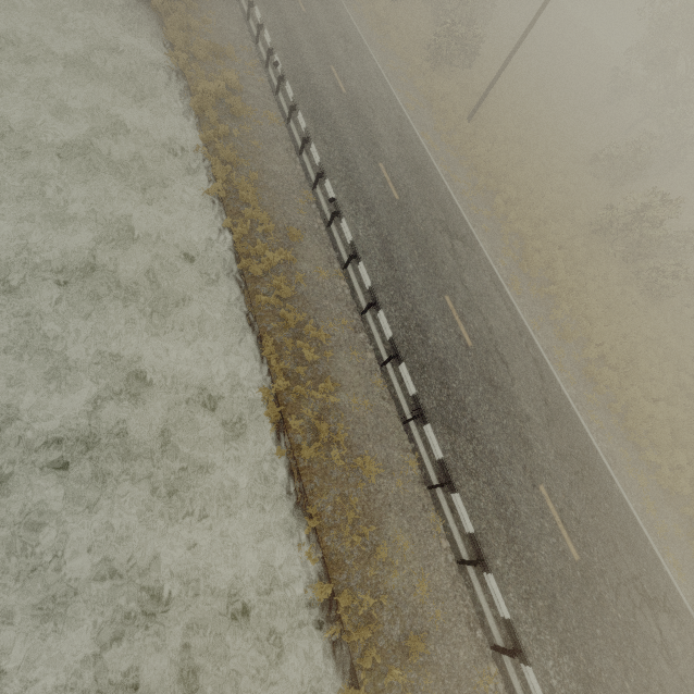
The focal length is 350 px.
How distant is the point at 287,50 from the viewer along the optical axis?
1808cm

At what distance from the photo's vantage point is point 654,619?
1063 centimetres

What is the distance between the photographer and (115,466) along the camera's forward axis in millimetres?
8571

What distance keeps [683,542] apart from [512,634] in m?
9.18

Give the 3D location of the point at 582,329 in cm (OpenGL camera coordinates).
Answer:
(1114, 84, -1645)

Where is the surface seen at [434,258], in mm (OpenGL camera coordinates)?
(3677, 3713, -14602)

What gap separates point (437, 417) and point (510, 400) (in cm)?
322

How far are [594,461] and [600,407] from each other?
280 centimetres

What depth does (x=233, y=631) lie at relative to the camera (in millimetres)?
7963

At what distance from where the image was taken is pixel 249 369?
10.6 metres

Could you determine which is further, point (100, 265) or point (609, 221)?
point (609, 221)

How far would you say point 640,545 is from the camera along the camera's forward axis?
11722 millimetres

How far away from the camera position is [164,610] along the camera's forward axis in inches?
304

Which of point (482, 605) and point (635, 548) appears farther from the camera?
point (635, 548)

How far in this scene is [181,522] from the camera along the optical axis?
852 centimetres

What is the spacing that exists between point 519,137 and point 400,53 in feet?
31.3

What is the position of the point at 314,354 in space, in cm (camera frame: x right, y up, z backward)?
(-102, -23, -1109)

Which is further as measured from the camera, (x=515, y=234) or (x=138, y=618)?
(x=515, y=234)

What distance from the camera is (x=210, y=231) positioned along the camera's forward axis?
12.4 meters

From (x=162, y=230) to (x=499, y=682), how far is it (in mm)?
16302

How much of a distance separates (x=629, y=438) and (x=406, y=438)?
32.9 feet

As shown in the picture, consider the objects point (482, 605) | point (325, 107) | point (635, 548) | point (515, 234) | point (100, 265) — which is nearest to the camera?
point (482, 605)

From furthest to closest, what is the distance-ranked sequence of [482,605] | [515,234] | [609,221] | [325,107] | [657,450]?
[609,221], [515,234], [325,107], [657,450], [482,605]
